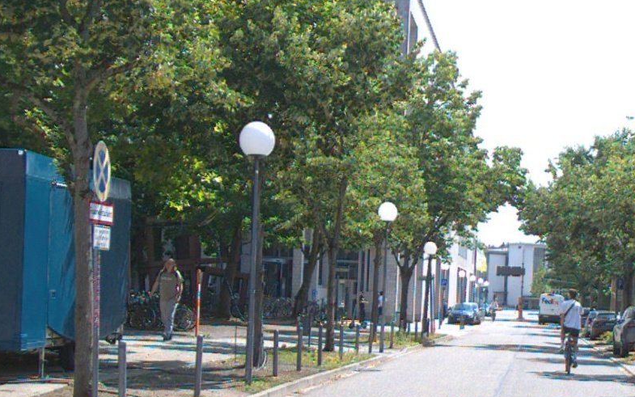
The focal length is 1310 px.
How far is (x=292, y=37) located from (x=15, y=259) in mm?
6485

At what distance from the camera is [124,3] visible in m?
14.0

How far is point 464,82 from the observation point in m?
51.3

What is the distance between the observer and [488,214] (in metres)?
53.2

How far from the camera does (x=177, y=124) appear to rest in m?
22.1

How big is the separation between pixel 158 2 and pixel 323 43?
21.6ft

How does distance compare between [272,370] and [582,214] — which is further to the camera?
[582,214]

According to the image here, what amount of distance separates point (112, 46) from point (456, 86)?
121ft

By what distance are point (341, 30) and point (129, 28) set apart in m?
8.66

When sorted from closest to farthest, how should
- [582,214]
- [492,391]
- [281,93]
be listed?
[281,93] < [492,391] < [582,214]

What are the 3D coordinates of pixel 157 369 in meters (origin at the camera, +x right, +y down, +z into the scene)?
(-2.79, 2.84, 22.95)

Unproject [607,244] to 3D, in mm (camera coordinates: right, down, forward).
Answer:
(10758, 1618, 47892)

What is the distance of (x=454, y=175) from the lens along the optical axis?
48.7m

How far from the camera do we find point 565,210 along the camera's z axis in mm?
48537

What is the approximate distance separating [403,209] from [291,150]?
15904 mm

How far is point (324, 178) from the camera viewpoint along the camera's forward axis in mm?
31491

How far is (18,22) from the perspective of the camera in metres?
15.6

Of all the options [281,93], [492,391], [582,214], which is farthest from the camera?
[582,214]

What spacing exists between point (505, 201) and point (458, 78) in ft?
16.3

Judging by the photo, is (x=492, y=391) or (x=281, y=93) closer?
(x=281, y=93)

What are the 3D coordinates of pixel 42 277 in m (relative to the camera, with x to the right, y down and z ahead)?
(-3.81, 1.06, 18.53)

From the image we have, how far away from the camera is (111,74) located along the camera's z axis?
15113mm
